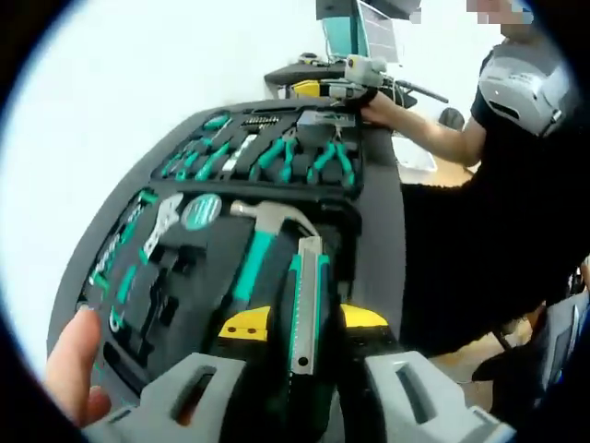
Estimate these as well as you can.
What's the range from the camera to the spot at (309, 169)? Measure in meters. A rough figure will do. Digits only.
0.24
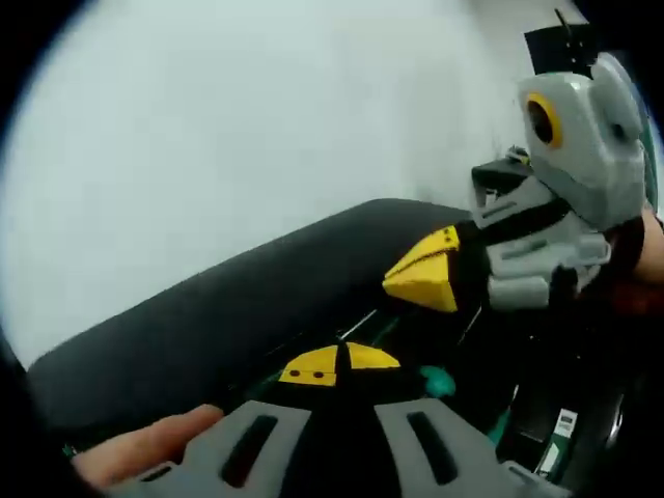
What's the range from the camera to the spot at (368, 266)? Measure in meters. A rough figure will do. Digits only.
0.22
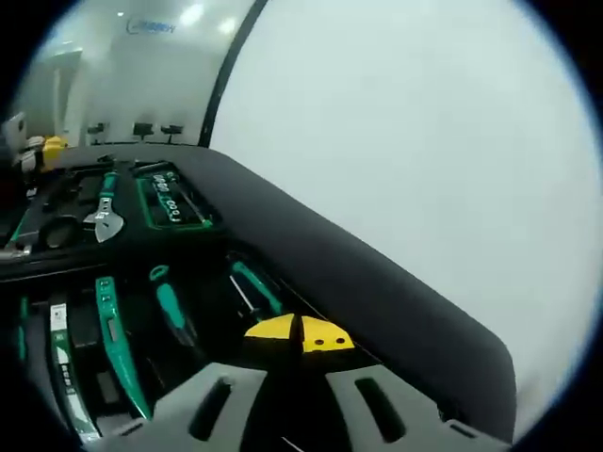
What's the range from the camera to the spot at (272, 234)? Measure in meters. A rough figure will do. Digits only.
0.24
